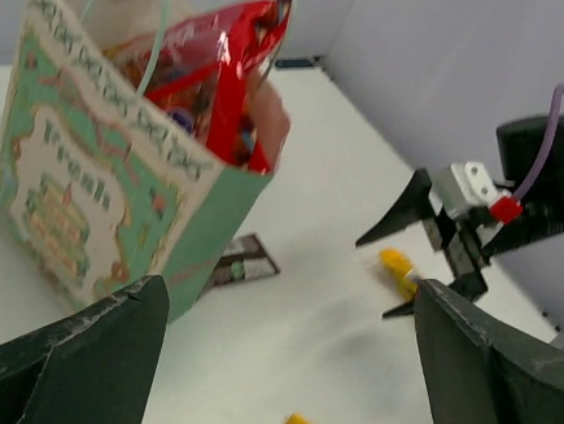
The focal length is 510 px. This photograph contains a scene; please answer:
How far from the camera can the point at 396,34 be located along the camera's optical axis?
3.138 feet

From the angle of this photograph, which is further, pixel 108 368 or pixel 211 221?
pixel 211 221

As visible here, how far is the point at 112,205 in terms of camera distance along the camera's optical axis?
389mm

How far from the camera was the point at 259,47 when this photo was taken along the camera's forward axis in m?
0.402

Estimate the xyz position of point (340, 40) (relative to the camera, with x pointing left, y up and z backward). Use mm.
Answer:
(-121, 352, -1057)

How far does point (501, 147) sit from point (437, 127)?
18.22 inches

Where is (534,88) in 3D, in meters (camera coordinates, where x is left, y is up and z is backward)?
(-0.400, 0.195, -0.791)

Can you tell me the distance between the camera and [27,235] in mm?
492

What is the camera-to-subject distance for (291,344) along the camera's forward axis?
1.910 feet

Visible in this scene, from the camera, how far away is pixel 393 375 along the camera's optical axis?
0.609 m

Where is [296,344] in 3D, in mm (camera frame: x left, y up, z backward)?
(-17, -153, -585)

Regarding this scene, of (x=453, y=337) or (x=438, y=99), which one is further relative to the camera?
(x=438, y=99)

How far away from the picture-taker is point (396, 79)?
976 mm

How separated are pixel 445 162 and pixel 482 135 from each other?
8.9cm

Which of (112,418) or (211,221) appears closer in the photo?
(112,418)

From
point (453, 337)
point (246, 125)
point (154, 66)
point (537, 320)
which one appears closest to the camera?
point (453, 337)

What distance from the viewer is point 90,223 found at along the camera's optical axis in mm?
413

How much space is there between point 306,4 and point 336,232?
465mm

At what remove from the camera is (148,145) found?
34.1 cm

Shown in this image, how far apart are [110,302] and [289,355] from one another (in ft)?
1.570

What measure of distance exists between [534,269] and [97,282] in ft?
2.380

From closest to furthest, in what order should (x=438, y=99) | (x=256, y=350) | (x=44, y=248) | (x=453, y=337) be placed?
(x=453, y=337) → (x=44, y=248) → (x=256, y=350) → (x=438, y=99)

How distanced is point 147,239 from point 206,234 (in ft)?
0.147
